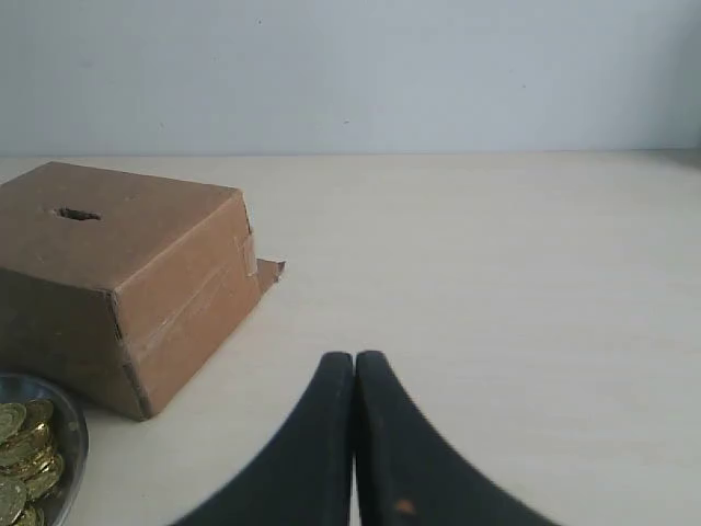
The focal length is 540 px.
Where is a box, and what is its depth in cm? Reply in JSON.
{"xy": [121, 275], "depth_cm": 30.5}
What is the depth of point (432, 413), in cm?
34.1
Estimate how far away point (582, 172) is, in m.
0.62
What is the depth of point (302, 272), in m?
0.48
